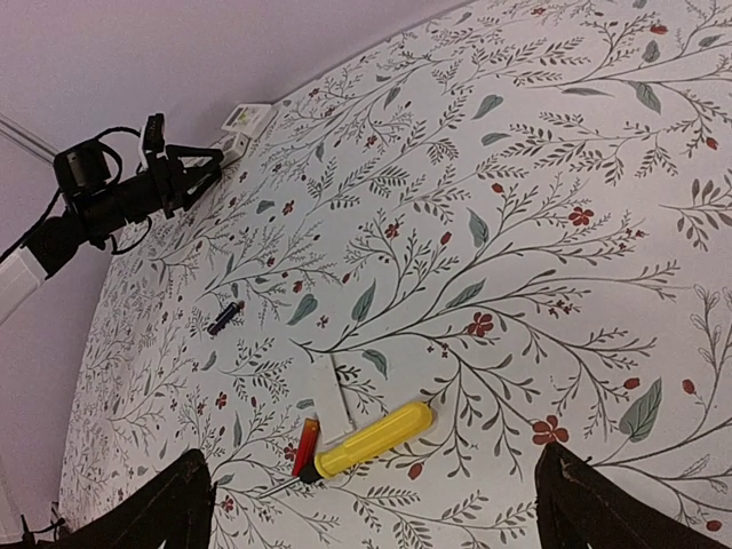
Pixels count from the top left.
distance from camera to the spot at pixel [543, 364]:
19 cm
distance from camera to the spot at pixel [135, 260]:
64 cm
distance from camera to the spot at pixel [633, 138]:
20 cm
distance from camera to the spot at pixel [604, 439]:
15 cm
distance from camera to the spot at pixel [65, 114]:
59 cm
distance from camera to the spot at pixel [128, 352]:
50 cm
